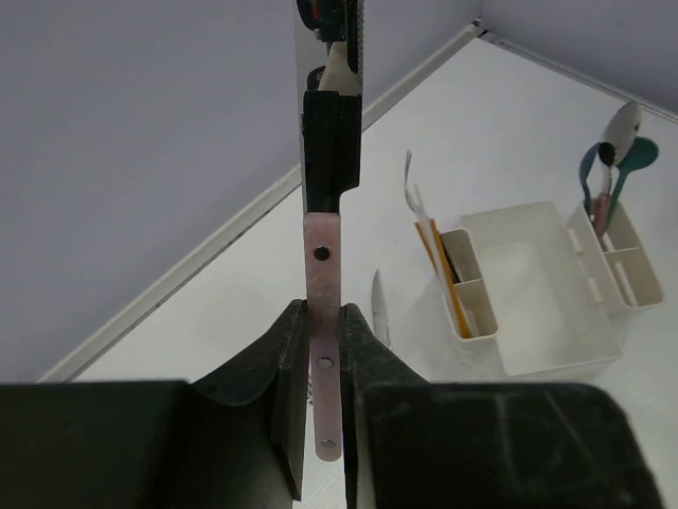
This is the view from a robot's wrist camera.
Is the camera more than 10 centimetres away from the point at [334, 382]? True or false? True
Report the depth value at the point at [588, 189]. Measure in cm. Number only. 43.5
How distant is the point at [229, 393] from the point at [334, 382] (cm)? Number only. 8.2
